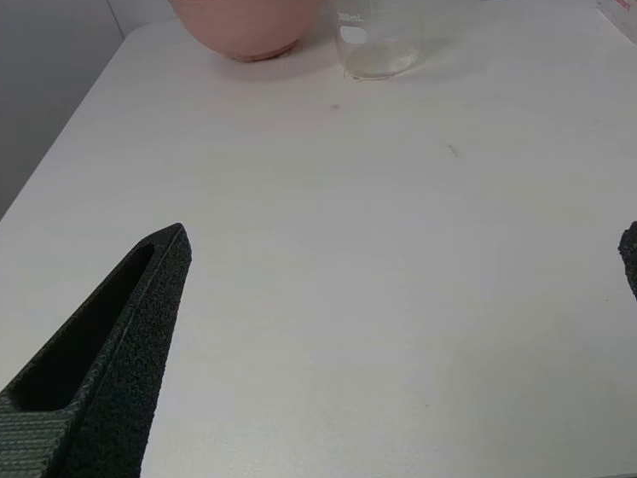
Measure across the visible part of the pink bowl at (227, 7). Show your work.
Real size: about 12.6 cm
Edges: (173, 7), (320, 7)
Size in the image = 320 - 173 = 147 px
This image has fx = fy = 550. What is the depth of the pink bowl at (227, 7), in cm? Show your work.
Depth = focal length * real size / size in the image = 550 * 12.6 / 147 = 47.1 cm
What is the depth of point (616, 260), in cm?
27.8
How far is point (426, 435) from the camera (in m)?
0.228
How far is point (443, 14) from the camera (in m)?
0.507
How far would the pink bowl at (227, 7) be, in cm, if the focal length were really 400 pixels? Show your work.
Depth = focal length * real size / size in the image = 400 * 12.6 / 147 = 34.3 cm
